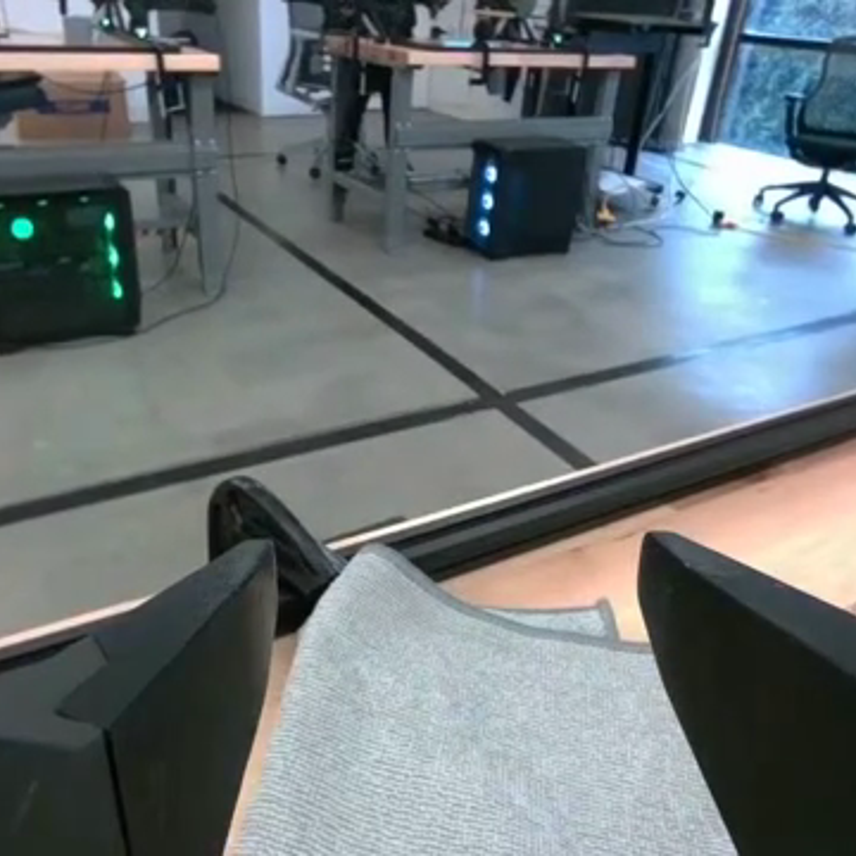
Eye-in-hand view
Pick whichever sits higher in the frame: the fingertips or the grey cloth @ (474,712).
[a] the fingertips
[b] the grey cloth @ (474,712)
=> [a]
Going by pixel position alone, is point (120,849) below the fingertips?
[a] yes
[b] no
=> [a]
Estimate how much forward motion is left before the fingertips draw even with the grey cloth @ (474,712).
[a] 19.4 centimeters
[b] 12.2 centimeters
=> [b]
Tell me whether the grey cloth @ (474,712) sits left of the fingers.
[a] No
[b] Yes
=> [a]
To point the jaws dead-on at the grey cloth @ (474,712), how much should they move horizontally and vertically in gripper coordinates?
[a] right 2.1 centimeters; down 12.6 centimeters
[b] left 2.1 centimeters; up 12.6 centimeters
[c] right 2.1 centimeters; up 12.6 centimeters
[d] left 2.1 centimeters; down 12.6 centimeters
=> [a]
